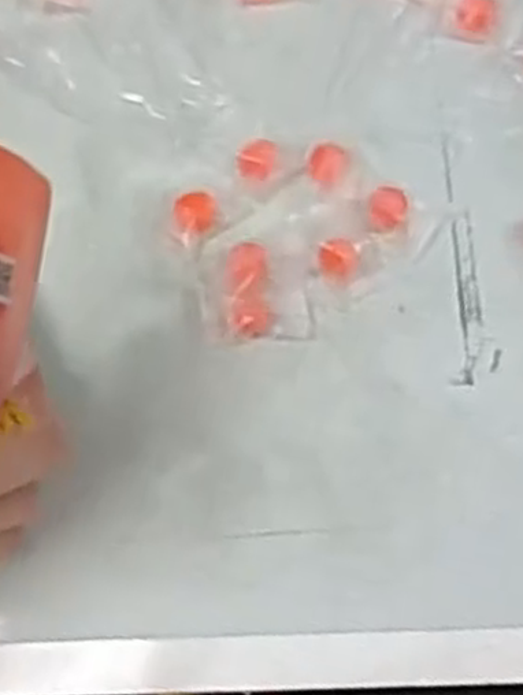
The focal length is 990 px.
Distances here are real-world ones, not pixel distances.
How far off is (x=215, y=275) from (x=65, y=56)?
157mm

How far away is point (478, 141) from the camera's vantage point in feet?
1.764

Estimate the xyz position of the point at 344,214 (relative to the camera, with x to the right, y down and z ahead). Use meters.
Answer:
(0.042, -0.068, 0.512)

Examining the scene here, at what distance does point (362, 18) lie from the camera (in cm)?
55.6

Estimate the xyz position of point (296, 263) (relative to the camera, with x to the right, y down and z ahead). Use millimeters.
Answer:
(17, -43, 507)

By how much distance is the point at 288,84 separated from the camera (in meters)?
0.543

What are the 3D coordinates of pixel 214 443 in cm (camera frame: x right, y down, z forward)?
(-2.3, 4.7, 47.7)

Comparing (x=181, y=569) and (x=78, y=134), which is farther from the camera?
(x=78, y=134)

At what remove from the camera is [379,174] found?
528 millimetres

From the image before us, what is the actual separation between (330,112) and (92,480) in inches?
9.22

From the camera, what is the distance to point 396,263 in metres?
0.514

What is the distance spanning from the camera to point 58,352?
482mm

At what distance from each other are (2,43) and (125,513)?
0.876 ft

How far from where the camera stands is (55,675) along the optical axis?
17.53 inches

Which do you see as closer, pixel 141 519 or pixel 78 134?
pixel 141 519

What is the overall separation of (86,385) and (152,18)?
219mm

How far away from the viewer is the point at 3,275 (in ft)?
1.142

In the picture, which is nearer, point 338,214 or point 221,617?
point 221,617

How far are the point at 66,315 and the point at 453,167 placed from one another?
0.716ft

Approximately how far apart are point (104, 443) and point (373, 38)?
0.268m

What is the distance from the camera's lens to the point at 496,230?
524 mm
